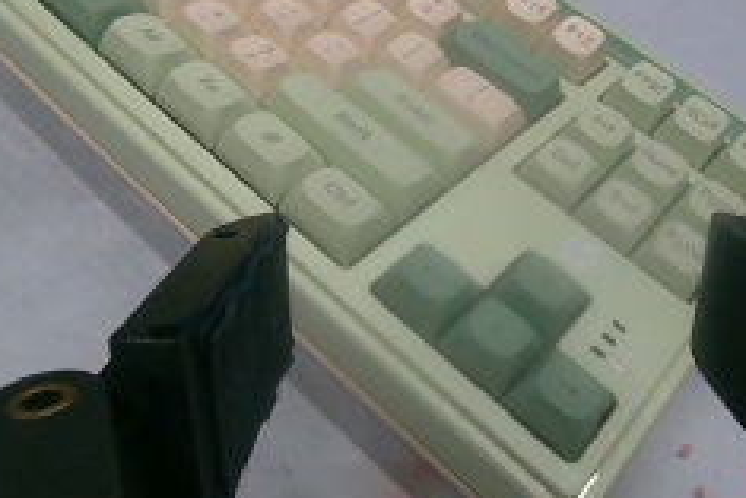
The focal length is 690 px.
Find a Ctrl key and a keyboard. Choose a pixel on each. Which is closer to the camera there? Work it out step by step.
Ctrl key: pixel (334, 214), depth ≈ 15.9 cm
Keyboard: pixel (322, 68), depth ≈ 19.0 cm
Compare the depths: 15.9 < 19.0
Closer: Ctrl key
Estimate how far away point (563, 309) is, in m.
0.159
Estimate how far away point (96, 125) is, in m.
0.177
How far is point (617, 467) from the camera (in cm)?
14.5
